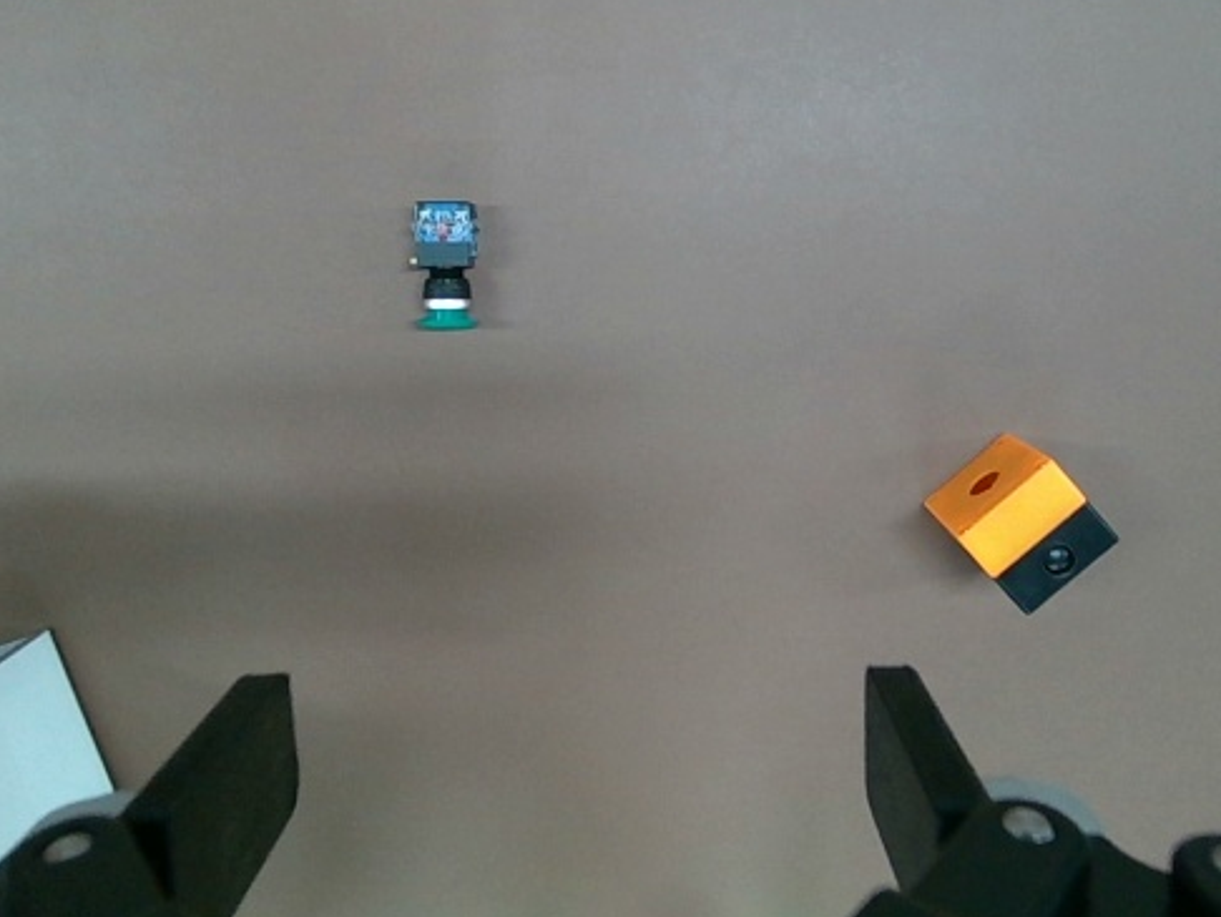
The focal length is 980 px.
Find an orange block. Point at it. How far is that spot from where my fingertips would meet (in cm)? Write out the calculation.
Where the fingertips would meet: at (579, 687), depth ≈ 16.4 cm
Orange block: at (1008, 498), depth ≈ 56.4 cm
Forward = object depth − fingertip depth = 56.4 − 16.4 = 40.0 cm
Right of the fingertips ≈ 22.3 cm
Down from the fingertips ≈ 3.7 cm
Straight-line distance = √(forward² + right² + down²) = √(40.0² + 22.3² + 3.7²) = 45.9 cm
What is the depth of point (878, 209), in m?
0.62
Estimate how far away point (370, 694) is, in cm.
65.9
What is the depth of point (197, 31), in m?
0.61
